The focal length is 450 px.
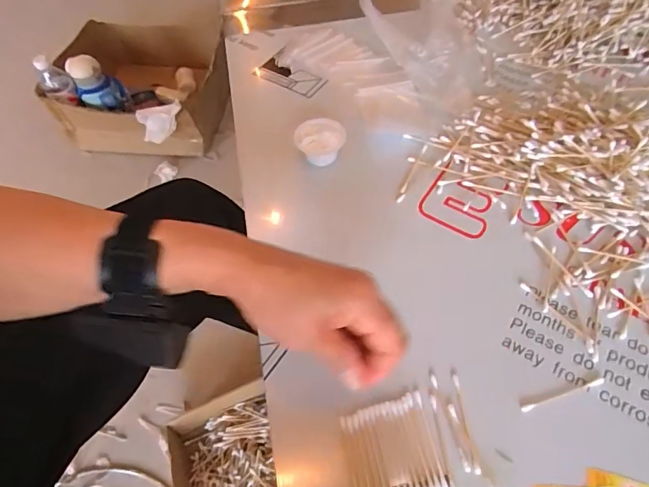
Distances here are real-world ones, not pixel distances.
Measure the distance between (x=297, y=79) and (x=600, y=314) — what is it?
1.416 feet

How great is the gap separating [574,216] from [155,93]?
1114 millimetres

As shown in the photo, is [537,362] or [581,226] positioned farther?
[581,226]

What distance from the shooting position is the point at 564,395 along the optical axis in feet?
1.150

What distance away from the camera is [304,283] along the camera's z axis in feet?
0.864

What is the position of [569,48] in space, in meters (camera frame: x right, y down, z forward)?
(0.305, -0.244, 0.557)

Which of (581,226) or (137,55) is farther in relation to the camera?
(137,55)

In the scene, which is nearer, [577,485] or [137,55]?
[577,485]

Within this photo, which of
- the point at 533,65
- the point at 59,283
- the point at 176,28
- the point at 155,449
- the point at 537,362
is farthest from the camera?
the point at 176,28

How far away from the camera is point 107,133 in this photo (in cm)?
109.3

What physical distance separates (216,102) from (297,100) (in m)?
0.710

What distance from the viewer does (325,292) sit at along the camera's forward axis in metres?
0.263

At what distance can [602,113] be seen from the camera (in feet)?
1.617

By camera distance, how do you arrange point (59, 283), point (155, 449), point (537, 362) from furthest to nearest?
point (155, 449)
point (537, 362)
point (59, 283)

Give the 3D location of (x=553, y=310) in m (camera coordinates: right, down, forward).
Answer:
(0.199, 0.058, 0.389)

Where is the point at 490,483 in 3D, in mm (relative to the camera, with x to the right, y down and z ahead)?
(118, 171, 318)

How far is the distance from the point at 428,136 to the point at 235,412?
0.557 meters

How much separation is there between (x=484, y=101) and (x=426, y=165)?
0.404 feet

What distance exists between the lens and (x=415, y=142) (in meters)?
0.498

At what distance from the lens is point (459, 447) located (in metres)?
0.332

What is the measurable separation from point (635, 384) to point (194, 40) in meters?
1.327

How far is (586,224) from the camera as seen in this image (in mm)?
432

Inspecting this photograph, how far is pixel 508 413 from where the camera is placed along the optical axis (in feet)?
1.132
